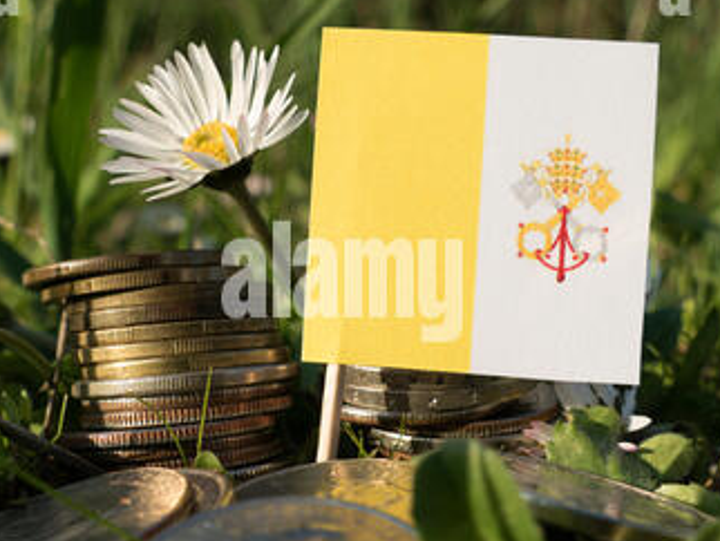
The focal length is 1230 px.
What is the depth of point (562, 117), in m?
0.121
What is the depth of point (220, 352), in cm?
12.7
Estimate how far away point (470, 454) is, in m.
0.094
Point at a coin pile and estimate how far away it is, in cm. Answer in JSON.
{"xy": [166, 363], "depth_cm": 12.5}
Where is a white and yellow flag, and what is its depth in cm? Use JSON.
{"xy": [479, 204], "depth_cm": 12.1}
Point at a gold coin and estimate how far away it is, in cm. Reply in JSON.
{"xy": [184, 381], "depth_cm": 12.4}
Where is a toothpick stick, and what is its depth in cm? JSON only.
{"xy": [332, 412], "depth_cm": 12.2}
